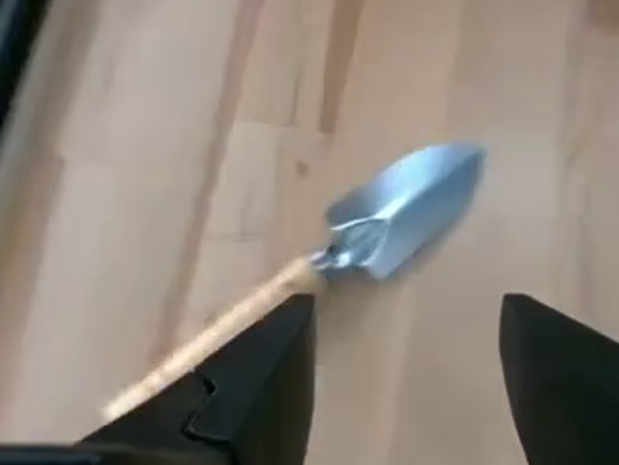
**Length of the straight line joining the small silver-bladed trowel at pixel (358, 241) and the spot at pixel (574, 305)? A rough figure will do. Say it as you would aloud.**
Eighty-seven millimetres.

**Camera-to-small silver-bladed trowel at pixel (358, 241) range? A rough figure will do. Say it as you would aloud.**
Two hundred thirty-eight millimetres.

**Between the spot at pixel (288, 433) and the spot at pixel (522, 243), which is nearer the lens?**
The spot at pixel (288, 433).

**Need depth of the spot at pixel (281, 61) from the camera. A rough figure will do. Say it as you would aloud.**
Two hundred sixty-seven millimetres.

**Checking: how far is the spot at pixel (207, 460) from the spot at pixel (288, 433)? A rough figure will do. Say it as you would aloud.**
Twenty-six millimetres.

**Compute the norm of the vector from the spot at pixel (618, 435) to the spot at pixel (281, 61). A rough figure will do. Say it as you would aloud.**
Two hundred twenty-eight millimetres.

